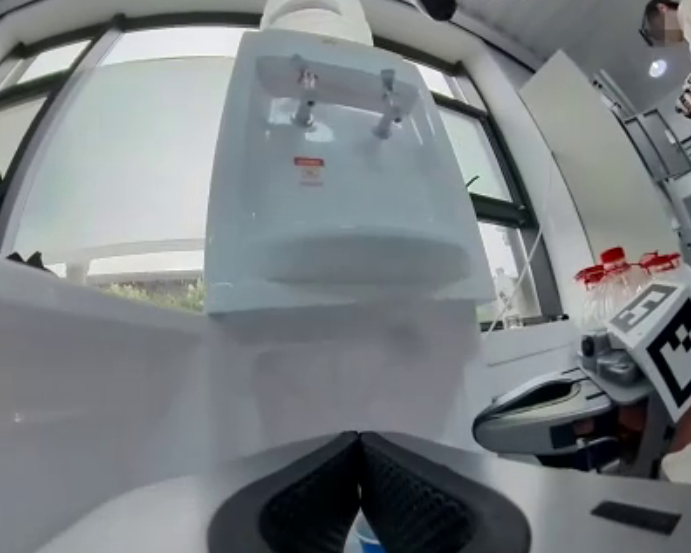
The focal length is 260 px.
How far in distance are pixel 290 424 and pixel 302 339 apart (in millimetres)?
80

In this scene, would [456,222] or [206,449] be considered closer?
[206,449]

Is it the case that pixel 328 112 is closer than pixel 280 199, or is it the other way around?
pixel 280 199

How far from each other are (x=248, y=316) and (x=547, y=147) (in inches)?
71.89

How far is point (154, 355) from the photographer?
0.14 metres

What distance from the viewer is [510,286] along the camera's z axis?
1.28 m

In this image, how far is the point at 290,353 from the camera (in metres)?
0.23

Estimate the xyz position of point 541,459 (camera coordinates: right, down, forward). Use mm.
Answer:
(145, 131, 137)

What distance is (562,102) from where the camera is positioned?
43.93 inches

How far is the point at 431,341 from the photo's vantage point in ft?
0.94

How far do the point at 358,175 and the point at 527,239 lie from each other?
1.53m

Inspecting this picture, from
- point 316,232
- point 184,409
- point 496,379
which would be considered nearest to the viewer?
point 184,409

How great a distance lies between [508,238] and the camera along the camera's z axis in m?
1.42

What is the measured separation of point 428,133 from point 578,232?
1.33 m

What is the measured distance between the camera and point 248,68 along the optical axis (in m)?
0.29

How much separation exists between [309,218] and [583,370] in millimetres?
290

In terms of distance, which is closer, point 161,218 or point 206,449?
point 206,449

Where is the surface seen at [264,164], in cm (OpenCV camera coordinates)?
(-8.9, -12.4, 27.8)

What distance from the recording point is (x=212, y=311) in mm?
194

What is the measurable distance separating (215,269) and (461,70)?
2.60m

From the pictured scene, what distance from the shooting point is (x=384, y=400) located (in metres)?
0.25

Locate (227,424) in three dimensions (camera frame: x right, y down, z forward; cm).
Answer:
(-9.7, 11.8, 18.3)

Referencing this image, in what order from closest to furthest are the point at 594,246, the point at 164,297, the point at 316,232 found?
the point at 316,232
the point at 164,297
the point at 594,246
